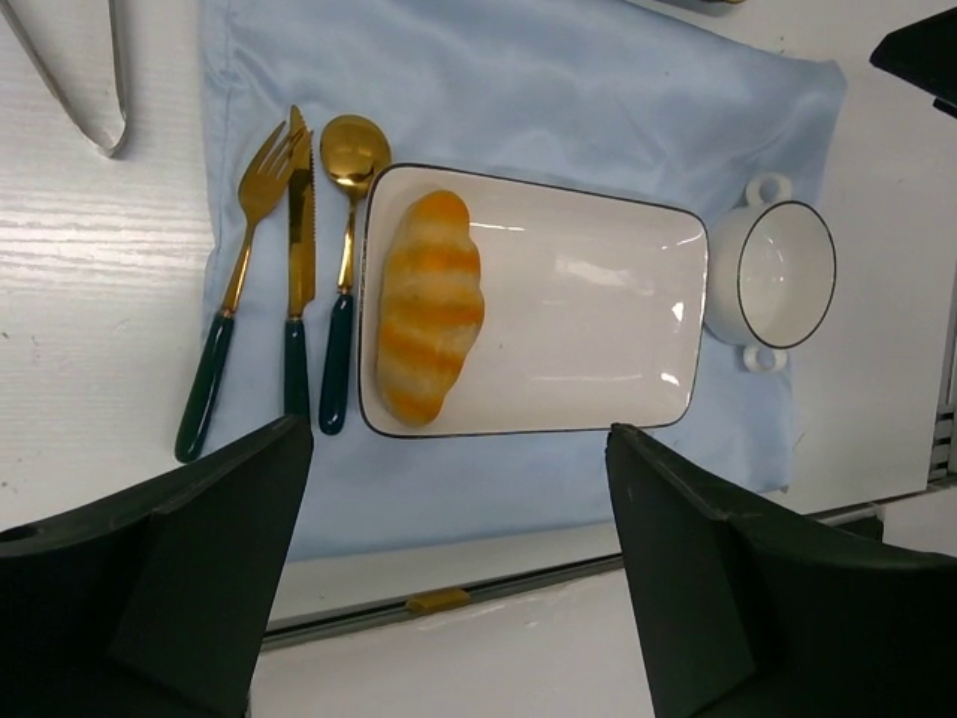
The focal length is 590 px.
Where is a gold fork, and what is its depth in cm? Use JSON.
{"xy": [235, 286], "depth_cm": 31.0}
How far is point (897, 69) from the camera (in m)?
0.247
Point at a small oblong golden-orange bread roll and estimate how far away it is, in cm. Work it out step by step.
Position in the image: (429, 307)
Endpoints: (422, 425), (442, 190)
Size in pixels = sqrt((442 - 422)^2 + (425 - 190)^2) = 236 px
Actual size: about 13.2 cm
Depth = focal length * actual size / size in pixels = 590 * 13.2 / 236 = 33.0 cm
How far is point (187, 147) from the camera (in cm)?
29.8
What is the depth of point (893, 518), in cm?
61.1
